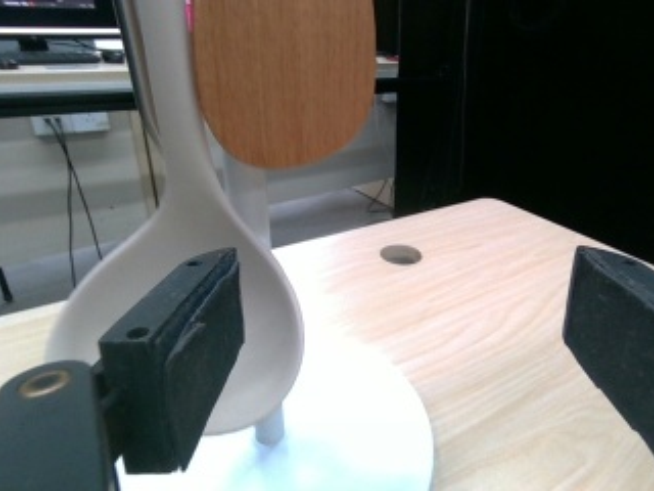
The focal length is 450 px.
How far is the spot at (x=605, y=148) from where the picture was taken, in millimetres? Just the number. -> 1144
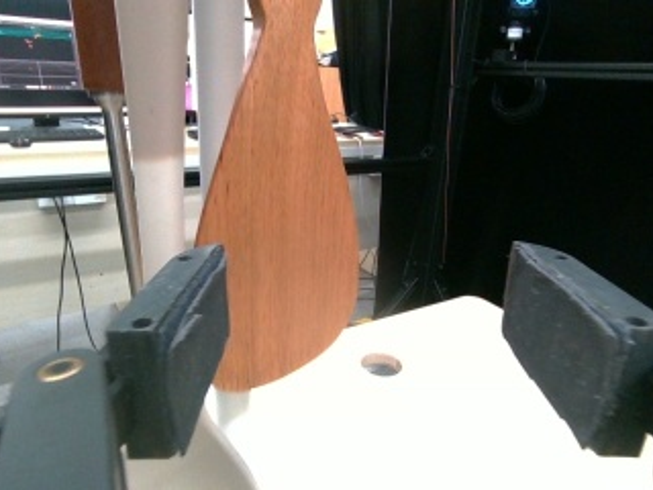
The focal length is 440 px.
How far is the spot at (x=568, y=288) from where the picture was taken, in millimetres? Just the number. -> 82
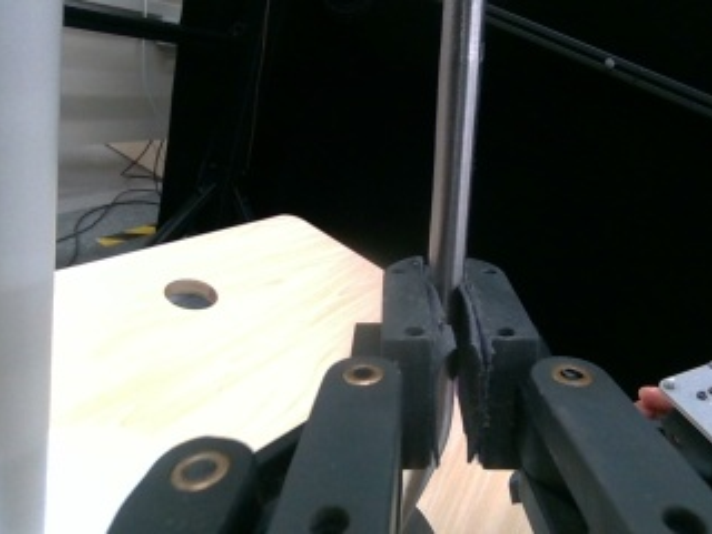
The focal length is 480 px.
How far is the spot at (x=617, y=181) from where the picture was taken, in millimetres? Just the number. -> 1038
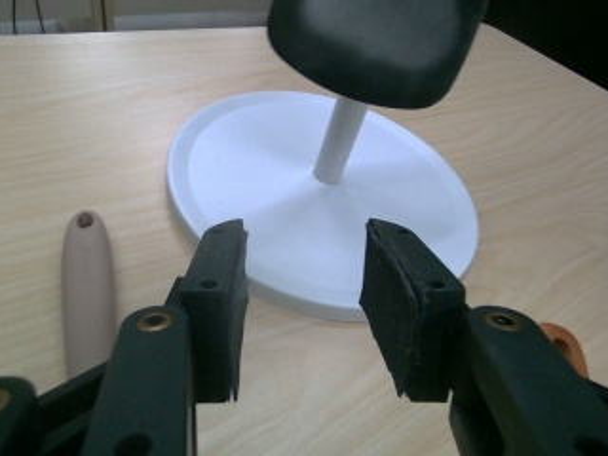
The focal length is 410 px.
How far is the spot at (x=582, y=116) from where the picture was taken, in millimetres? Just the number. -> 487
